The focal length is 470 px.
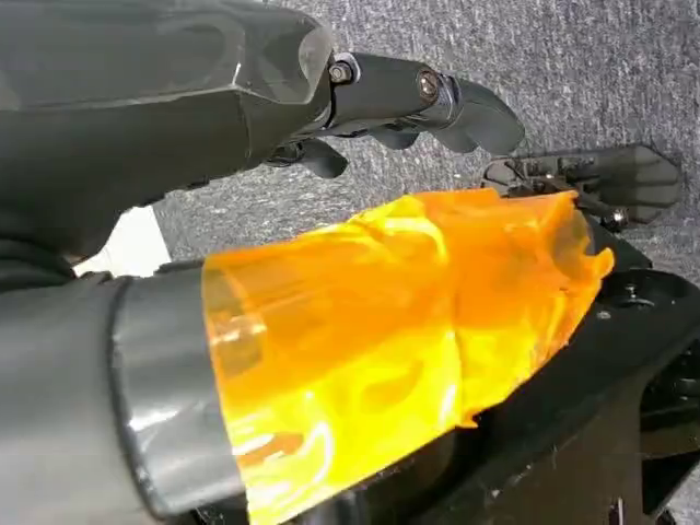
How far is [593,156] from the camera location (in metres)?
0.458

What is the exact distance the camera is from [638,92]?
16.65 inches

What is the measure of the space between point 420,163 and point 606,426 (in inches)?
18.49

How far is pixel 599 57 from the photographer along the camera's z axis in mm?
431

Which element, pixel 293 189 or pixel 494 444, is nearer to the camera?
pixel 494 444

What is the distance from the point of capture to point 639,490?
0.165 m

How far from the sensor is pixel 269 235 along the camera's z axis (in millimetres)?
781

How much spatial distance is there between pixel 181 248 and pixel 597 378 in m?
0.879

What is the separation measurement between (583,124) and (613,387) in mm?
393

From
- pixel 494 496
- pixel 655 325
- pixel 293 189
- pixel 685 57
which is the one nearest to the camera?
pixel 494 496

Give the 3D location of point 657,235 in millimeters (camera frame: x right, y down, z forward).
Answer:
(321, -28, 454)

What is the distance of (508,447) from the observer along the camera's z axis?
13.4 centimetres

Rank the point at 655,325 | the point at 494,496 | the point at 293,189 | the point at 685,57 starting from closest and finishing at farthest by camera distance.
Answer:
the point at 494,496
the point at 655,325
the point at 685,57
the point at 293,189

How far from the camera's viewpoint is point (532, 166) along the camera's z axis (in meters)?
0.494

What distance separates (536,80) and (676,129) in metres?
0.145

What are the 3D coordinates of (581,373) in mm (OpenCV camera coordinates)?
(82, 39, 157)

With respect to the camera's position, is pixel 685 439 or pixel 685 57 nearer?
pixel 685 439

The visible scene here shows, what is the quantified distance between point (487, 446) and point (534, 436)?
0.015 m

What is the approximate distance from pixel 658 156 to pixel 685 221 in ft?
0.239

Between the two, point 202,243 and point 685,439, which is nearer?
point 685,439

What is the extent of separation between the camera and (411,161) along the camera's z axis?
0.587 metres

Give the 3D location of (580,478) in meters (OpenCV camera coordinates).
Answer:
(0.075, 0.071, 0.144)

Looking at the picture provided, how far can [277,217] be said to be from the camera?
756mm
